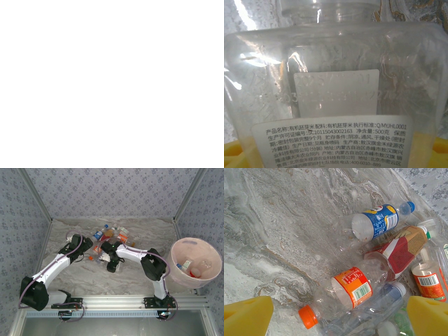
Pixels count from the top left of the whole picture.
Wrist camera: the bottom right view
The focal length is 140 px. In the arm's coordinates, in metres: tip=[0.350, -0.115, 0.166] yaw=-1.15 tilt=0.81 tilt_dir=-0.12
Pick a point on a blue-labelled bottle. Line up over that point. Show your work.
Blue-labelled bottle: at (374, 224)
Going straight down, the gripper lands at: (296, 292)
Error right in the picture ≈ 0.115 m
Error up in the picture ≈ 0.116 m
Picture right, in the arm's axes = (cos(yaw), sin(yaw)) = (cos(-1.15), sin(-1.15)) = (0.408, -0.913)
Picture up, in the arm's axes = (-sin(yaw), cos(yaw)) = (0.913, 0.408)
Move = error right × picture right + error up × picture up = 0.115 × (0.408, -0.913) + 0.116 × (0.913, 0.408) = (0.153, -0.058) m
Goal = tip + move = (0.350, -0.115) + (0.153, -0.058) = (0.503, -0.173) m
Length of the move = √(0.153² + (-0.058)²) = 0.164 m
Lined up before the move (within 0.02 m)? 0.164 ≥ 0.02, so no
